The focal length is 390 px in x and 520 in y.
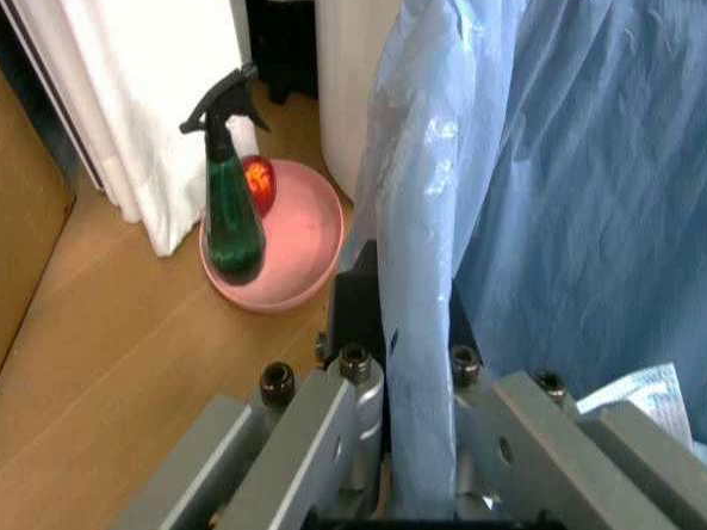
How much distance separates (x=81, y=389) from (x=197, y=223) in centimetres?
22.1

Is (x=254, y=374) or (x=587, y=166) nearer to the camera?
(x=587, y=166)

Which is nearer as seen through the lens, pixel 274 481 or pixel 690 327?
pixel 274 481

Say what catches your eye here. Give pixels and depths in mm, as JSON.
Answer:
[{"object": "pink dish", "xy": [298, 256], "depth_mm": 582}, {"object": "green spray bottle", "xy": [230, 202], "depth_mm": 484}]

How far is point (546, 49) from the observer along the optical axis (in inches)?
6.91

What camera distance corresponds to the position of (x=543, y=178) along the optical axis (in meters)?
0.20

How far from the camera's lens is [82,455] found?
0.45 meters

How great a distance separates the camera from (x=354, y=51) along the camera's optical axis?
1.581 ft

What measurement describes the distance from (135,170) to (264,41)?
1.283 ft

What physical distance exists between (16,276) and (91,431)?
0.19 meters

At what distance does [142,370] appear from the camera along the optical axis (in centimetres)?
49.6

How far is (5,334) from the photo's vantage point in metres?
0.49

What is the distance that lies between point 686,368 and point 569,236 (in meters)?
0.08

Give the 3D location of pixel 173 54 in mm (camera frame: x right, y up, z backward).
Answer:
(-213, 187, -456)

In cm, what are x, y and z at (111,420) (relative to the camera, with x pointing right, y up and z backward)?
(-29.2, -14.1, -46.7)

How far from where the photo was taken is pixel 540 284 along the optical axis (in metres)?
0.23

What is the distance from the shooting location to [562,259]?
22.0 cm

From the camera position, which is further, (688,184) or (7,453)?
(7,453)
